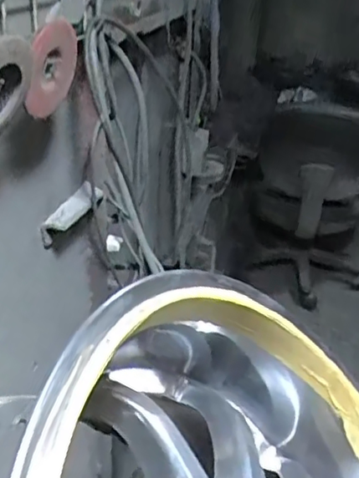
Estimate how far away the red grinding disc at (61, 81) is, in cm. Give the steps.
Edges: (58, 18), (46, 118)
True size ≈ 9.9 cm
Size in pixels = √((58 - 46)² + (118 - 18)²) = 101 px
Focal length ≈ 590 px
Depth = focal length × true size / size in pixels = 590 × 9.9 / 101 = 57.8 cm
